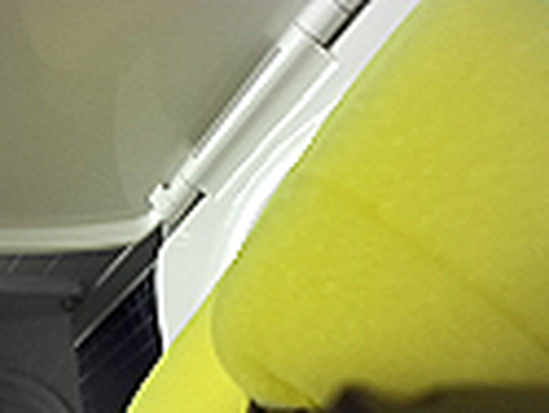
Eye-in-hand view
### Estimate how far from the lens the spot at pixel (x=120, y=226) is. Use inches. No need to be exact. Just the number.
12

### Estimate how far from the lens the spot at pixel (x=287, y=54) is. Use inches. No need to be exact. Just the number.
10

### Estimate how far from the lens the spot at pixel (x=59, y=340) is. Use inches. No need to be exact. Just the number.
35

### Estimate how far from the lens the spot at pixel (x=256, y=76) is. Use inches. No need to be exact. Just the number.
11

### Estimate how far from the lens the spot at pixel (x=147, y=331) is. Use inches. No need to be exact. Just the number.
39

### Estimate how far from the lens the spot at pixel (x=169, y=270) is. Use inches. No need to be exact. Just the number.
12

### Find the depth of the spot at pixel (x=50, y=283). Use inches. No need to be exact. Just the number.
32

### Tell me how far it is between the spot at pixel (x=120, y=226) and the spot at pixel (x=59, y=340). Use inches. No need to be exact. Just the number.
30

